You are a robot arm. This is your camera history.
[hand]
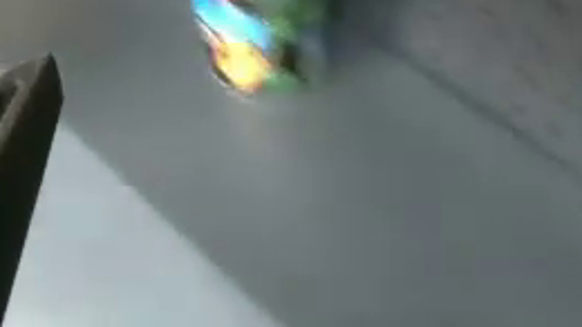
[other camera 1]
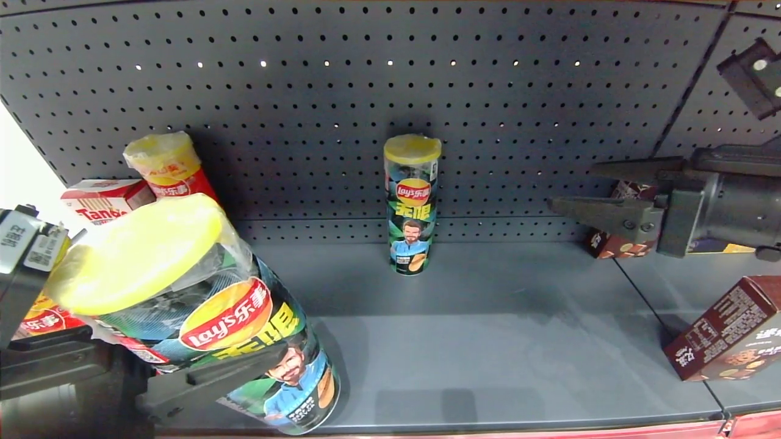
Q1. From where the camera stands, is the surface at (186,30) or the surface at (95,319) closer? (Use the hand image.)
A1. surface at (95,319)

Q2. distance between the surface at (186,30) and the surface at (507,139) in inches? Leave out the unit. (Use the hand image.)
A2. 7.4

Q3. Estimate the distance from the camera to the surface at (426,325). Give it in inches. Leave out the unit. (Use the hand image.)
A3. 13.3

